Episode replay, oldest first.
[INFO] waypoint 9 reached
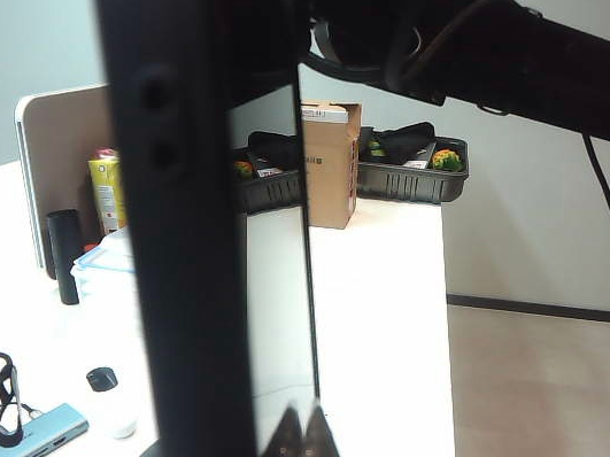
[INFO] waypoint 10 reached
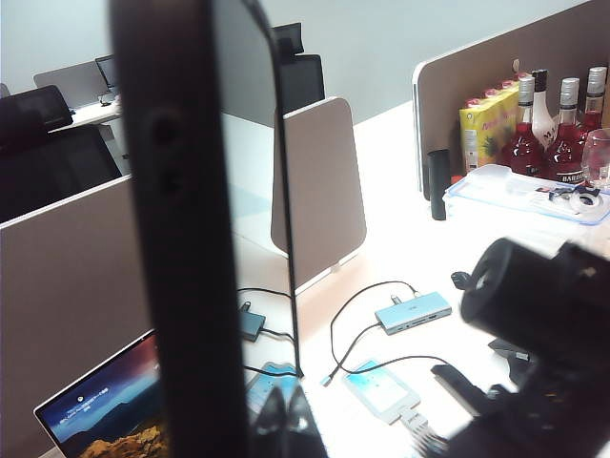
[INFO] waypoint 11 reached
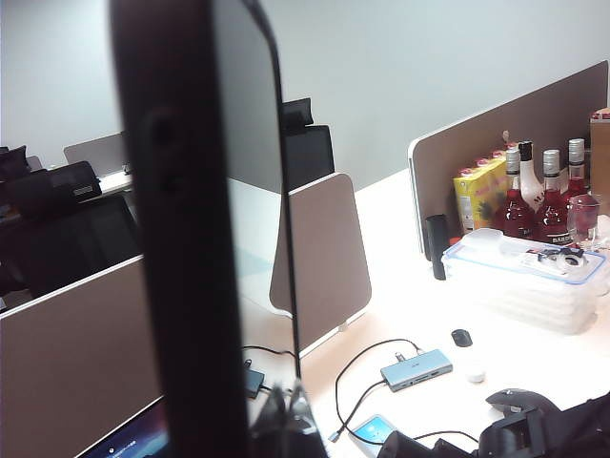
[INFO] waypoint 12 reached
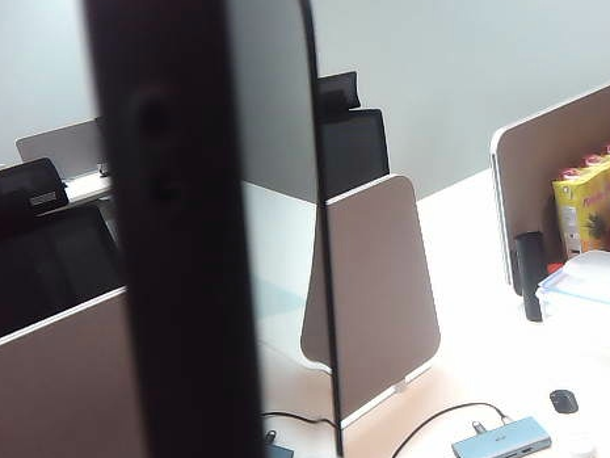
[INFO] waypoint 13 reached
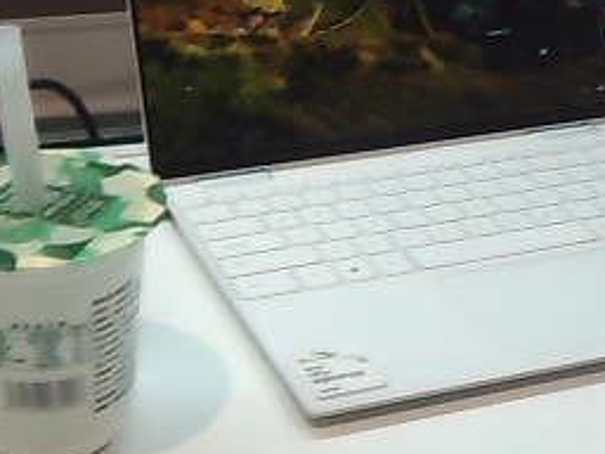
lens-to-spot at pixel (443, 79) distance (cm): 63.8
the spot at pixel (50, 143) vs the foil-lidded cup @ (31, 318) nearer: foil-lidded cup @ (31, 318)
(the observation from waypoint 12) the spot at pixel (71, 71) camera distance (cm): 368.0
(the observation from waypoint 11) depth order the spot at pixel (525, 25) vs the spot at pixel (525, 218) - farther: spot at pixel (525, 25)
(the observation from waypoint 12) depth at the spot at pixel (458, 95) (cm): 289.6
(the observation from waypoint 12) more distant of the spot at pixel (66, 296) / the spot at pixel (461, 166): spot at pixel (461, 166)
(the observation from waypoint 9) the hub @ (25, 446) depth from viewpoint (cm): 60.5
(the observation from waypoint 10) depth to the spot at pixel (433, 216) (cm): 104.2
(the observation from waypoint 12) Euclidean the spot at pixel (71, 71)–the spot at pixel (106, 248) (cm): 188.8
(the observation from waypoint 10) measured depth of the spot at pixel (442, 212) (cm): 101.8
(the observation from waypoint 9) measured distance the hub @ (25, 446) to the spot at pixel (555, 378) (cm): 190.2
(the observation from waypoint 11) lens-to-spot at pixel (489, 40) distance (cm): 221.5
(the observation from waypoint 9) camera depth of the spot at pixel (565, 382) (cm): 194.6
